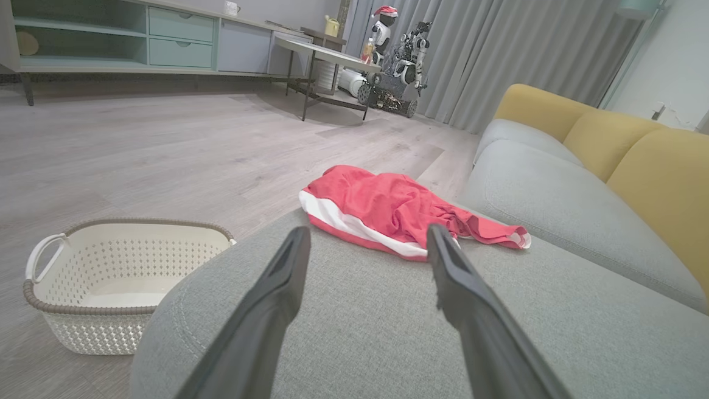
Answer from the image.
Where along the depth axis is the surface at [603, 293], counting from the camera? 0.38m, roughly.
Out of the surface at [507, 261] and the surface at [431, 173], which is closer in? The surface at [507, 261] is nearer the lens.
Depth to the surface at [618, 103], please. That's 2.51m.
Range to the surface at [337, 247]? Roughly 0.35m from the viewpoint.
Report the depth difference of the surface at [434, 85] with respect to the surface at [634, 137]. The surface at [434, 85] is farther by 2.32m.
